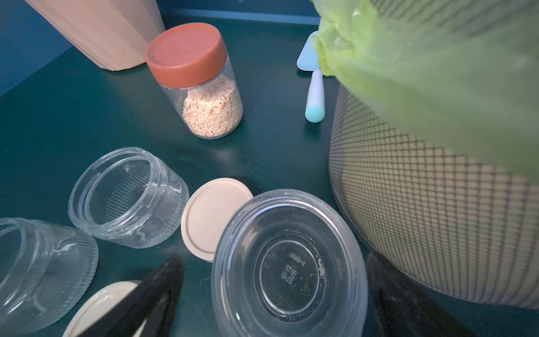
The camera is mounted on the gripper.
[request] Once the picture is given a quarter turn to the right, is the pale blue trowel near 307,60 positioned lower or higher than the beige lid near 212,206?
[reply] Lower.
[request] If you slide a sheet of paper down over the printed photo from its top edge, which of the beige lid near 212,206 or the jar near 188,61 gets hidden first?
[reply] The jar.
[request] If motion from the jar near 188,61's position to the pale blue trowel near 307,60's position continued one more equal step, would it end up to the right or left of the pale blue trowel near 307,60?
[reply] Right.
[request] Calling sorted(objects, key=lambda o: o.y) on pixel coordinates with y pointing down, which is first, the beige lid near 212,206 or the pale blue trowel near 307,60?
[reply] The pale blue trowel.
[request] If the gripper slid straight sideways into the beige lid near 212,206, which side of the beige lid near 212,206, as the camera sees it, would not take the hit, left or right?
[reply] Left.
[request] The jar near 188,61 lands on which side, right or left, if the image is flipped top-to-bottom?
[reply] Left.
